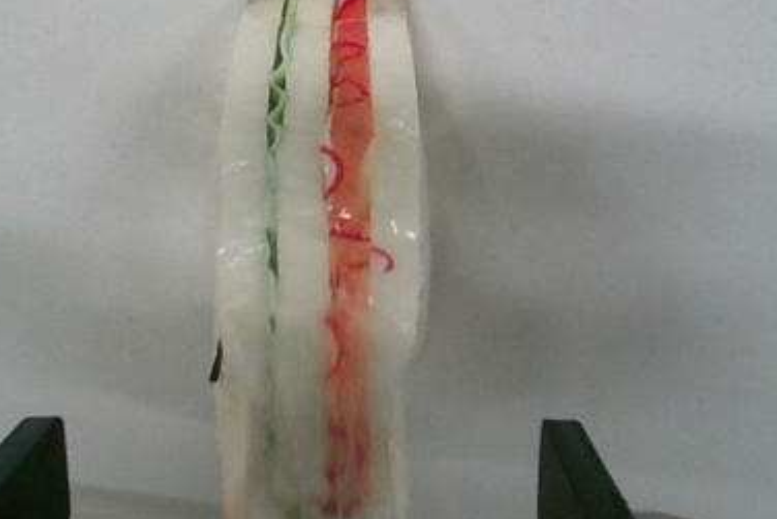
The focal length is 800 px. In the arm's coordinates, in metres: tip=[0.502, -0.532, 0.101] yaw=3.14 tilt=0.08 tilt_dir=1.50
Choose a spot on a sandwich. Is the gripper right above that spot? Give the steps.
Sandwich: at (321, 288)
Where the gripper would land: (316, 381)
Error right in the picture ≈ 0.001 m
Error up in the picture ≈ 0.021 m
Picture right, in the arm's axes = (cos(yaw), sin(yaw)) = (cos(3.14), sin(3.14)) = (-1.000, 0.002)
Picture up, in the arm's axes = (-sin(yaw), cos(yaw)) = (-0.002, -1.000)
Move = error right × picture right + error up × picture up = 0.001 × (-1.000, 0.002) + 0.021 × (-0.002, -1.000) = (-0.001, -0.021) m
Target = tip + move = (0.502, -0.532) + (-0.001, -0.021) = (0.501, -0.553) m
Length of the move = √((-0.001)² + (-0.021)²) = 0.021 m
Lined up (within 0.02 m)? 0.021 ≥ 0.02, so no
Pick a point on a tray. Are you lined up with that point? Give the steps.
Tray: at (695, 81)
Where the gripper would land: (316, 381)
Error right in the picture ≈ 0.111 m
Error up in the picture ≈ 0.058 m
Picture right, in the arm's axes = (cos(yaw), sin(yaw)) = (cos(3.14), sin(3.14)) = (-1.000, 0.002)
Picture up, in the arm's axes = (-sin(yaw), cos(yaw)) = (-0.002, -1.000)
Move = error right × picture right + error up × picture up = 0.111 × (-1.000, 0.002) + 0.058 × (-0.002, -1.000) = (-0.111, -0.058) m
Target = tip + move = (0.502, -0.532) + (-0.111, -0.058) = (0.391, -0.590) m
Length of the move = √((-0.111)² + (-0.058)²) = 0.125 m
Lined up (within 0.02 m)? 0.125 ≥ 0.02, so no
